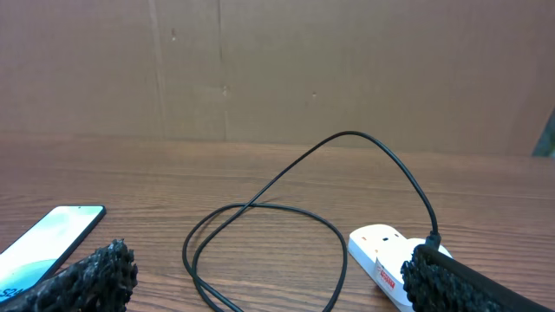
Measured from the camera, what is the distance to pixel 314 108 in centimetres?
60.3

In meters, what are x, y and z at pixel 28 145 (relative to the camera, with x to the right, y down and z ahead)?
(-0.549, -0.022, 0.619)

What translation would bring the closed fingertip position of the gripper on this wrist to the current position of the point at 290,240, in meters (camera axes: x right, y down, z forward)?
(0.020, 0.075, 0.266)

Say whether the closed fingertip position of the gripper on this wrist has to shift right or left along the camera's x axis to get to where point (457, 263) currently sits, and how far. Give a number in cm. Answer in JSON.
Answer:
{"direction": "right", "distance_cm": 5.1}

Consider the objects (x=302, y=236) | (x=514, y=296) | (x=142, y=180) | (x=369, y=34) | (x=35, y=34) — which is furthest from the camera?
(x=35, y=34)

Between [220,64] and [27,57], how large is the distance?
0.436m

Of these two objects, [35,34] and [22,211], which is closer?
[22,211]

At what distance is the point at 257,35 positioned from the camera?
0.553 metres

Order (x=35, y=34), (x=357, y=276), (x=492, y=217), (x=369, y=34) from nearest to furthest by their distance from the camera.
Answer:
(x=357, y=276) → (x=492, y=217) → (x=369, y=34) → (x=35, y=34)

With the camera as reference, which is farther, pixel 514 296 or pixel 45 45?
pixel 45 45

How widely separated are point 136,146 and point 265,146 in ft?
0.937

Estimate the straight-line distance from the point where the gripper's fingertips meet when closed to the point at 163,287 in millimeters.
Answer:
257

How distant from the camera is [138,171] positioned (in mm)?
519

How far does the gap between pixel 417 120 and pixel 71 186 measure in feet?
2.189

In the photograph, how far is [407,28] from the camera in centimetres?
52.0

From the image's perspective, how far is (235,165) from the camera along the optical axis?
544 mm

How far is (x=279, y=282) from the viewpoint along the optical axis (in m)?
0.304

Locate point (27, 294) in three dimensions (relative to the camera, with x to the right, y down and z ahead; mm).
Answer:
(-55, 31, 62)

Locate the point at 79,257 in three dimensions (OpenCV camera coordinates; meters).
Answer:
(-0.233, 0.122, 0.331)

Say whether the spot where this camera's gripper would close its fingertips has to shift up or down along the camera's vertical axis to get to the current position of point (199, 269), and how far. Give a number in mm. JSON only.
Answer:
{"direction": "down", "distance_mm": 95}

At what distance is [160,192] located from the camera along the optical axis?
0.458 m

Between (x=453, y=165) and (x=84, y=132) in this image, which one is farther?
(x=84, y=132)

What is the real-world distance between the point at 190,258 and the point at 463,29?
59.6 centimetres

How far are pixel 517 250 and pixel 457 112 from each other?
1.041 ft

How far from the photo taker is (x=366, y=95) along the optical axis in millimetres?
581

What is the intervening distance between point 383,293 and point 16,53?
841 millimetres

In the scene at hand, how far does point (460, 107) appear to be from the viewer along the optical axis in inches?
22.43
